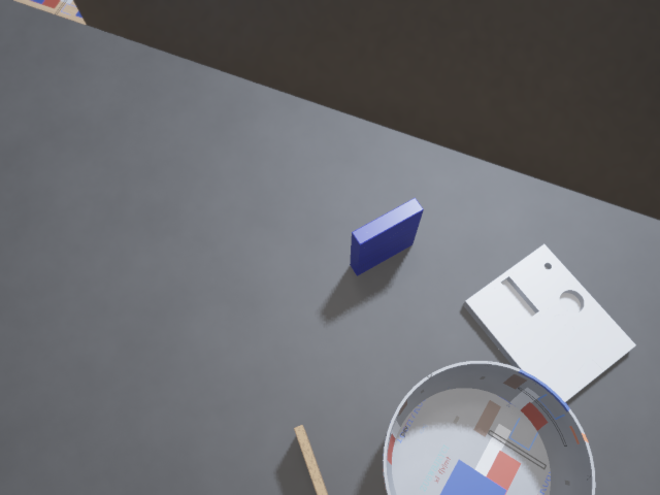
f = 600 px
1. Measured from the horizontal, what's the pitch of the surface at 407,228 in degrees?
90°
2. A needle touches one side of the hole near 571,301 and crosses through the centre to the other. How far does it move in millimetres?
26 mm
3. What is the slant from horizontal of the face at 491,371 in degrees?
85°
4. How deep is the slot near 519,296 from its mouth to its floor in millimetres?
11 mm
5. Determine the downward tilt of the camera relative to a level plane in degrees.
68°
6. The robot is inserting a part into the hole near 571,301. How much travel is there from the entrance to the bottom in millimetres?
11 mm
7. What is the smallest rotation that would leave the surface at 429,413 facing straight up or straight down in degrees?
0°
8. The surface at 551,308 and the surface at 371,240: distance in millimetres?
205 mm
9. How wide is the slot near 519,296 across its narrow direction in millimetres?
12 mm
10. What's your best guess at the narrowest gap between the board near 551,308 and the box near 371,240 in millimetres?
84 mm
